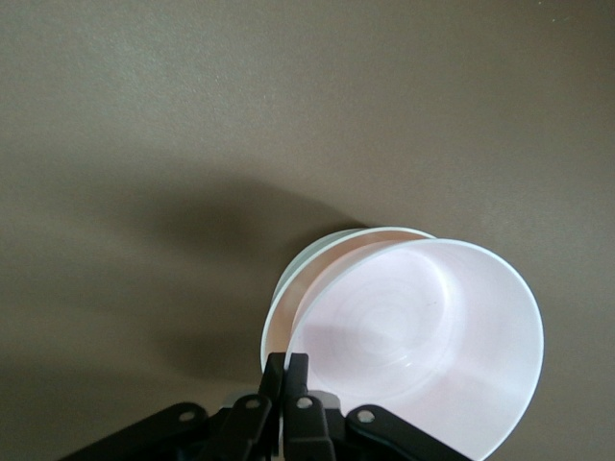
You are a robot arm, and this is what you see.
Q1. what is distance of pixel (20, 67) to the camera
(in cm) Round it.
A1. 16 centimeters

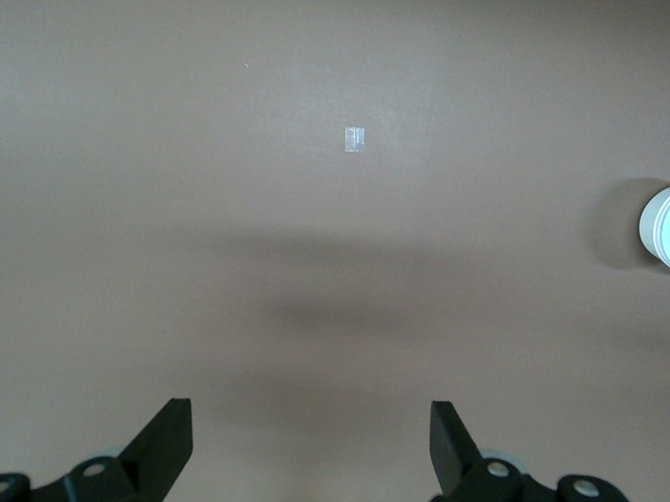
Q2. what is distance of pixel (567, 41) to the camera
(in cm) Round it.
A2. 48 centimeters

